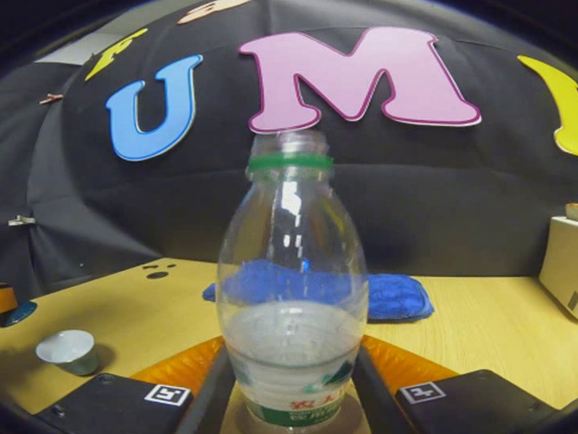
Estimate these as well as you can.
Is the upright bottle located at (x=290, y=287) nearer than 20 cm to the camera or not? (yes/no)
yes
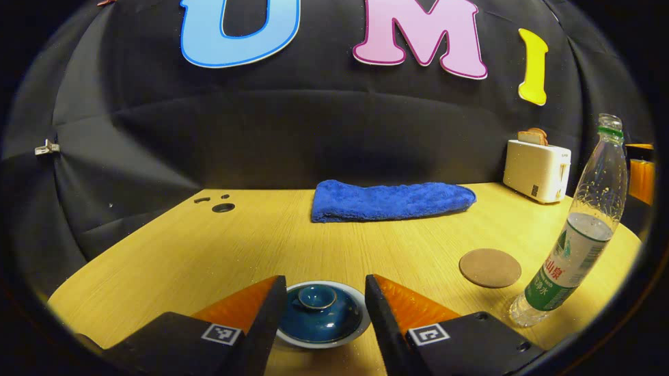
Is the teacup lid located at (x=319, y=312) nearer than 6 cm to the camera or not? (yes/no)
no
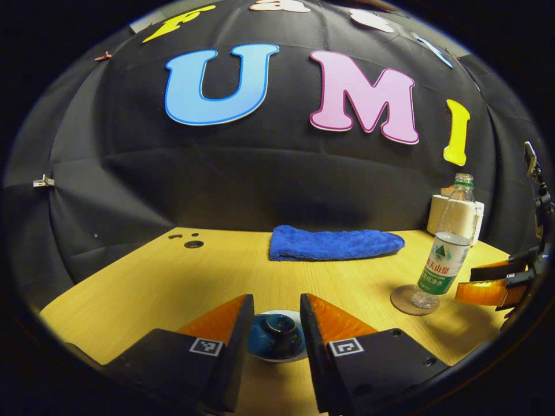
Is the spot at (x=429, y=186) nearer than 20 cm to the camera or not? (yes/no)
no
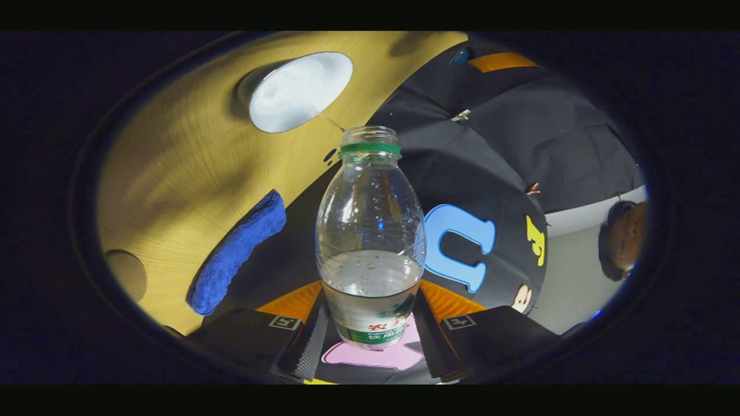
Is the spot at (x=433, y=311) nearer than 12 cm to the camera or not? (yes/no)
yes
